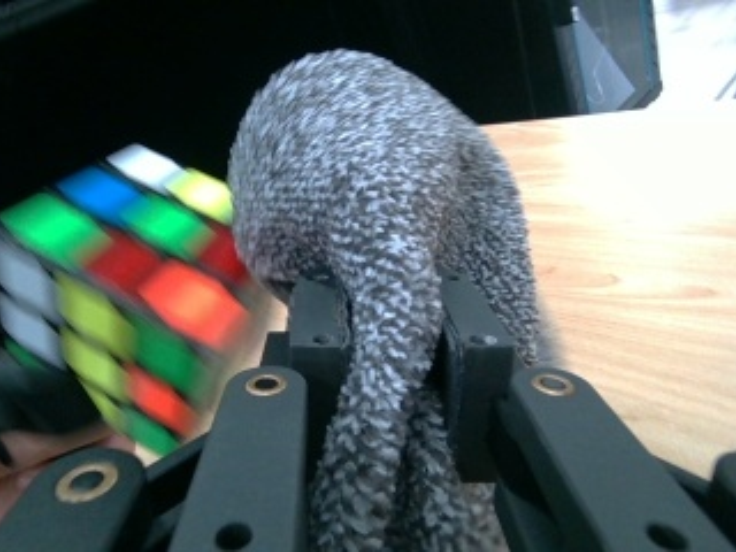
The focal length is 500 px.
How far away from the viewer does the cloth at (371, 240) sit?
Options: 2.4 in | 3.5 in | 1.7 in
3.5 in
The cube at (123, 288) or the surface at (164, 481): which one is nearer the camera?
Options: the cube at (123, 288) | the surface at (164, 481)
the surface at (164, 481)
Distance, the cube at (123, 288) to the cloth at (371, 240)?
Options: 2.5 in | 1.3 in
2.5 in
I'd like to know which is nearer the camera: the surface at (389, 24) or the surface at (670, 251).
Options: the surface at (389, 24) | the surface at (670, 251)
the surface at (670, 251)
How far is it from the surface at (389, 24) over to the surface at (431, 488)?
Options: 55.7 in | 114.4 in
55.7 in
Depth order question: does the surface at (346, 65) come after the surface at (327, 182) going away from the camera?
Options: Yes | No
Yes
